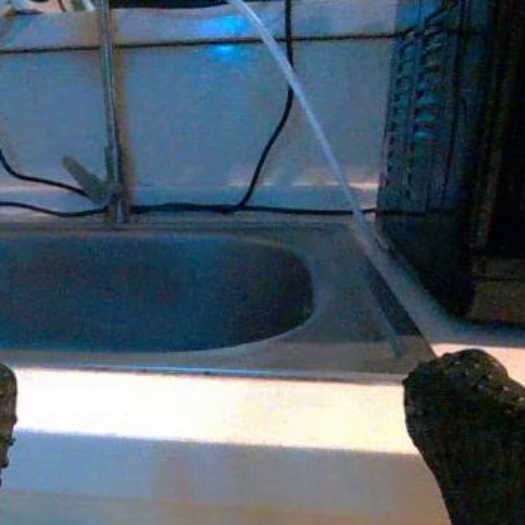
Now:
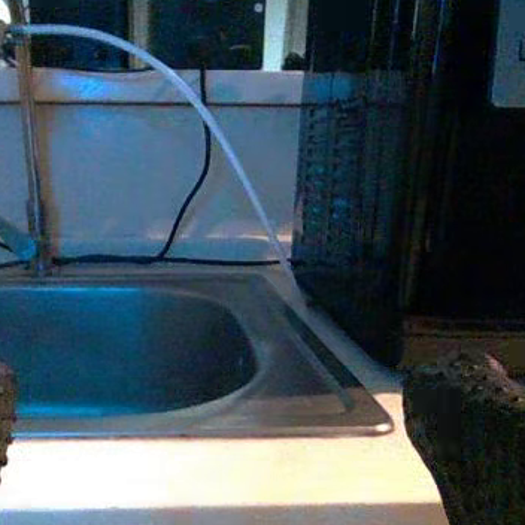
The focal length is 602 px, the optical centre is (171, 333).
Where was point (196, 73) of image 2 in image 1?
[281, 5]
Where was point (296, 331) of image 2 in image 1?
[364, 279]
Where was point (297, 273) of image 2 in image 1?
[381, 221]
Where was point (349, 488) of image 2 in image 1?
[374, 434]
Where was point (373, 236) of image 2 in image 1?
[450, 169]
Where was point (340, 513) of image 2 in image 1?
[359, 459]
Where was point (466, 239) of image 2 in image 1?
out of view
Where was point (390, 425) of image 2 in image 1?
hidden
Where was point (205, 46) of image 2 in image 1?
out of view
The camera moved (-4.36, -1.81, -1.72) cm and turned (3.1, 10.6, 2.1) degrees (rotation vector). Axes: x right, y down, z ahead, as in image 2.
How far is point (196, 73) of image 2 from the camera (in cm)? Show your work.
Match in image 1: (281, 5)
Lens distortion: small
Without the rotation = (281, 5) rotated by (-3.1, -10.6, -2.1) degrees = (156, 49)
Parallax in x = 156 - 196 = -40 px
Pixels from centre = 156 - 171 = -15 px
Depth = (focal length * move right - pixels from centre * move ahead) / parallax = (602 * (-4.36) - (-15) * (-1.72)) / (-40) = (-2624.72 - 25.8) / (-40) = -2650.52 / (-40) = 66.3 cm
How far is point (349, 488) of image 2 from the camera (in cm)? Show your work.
Match in image 1: (374, 434)
Lens distortion: small
Without the rotation = (374, 434) rotated by (-3.1, -10.6, -2.1) degrees = (261, 457)
Parallax in x = 261 - 349 = -88 px
Pixels from centre = 261 - 171 = 90 px
Depth = (focal length * move right - pixels from centre * move ahead) / parallax = (602 * (-4.36) - 90 * (-1.72)) / (-88) = (-2624.72 - (-154.8)) / (-88) = -2469.92 / (-88) = 28.1 cm
